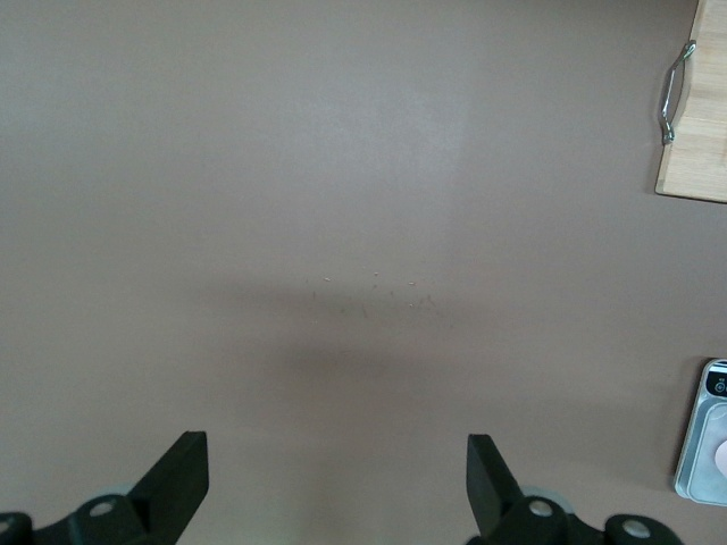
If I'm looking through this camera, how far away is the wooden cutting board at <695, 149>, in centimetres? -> ~53.9cm.
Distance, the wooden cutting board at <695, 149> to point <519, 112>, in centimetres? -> ~22.3cm.
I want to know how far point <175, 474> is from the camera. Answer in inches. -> ~4.9in.
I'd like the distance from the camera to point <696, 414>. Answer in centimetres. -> ~58.2cm.
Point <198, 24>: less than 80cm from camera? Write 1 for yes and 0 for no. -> 1
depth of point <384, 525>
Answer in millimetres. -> ~638mm.
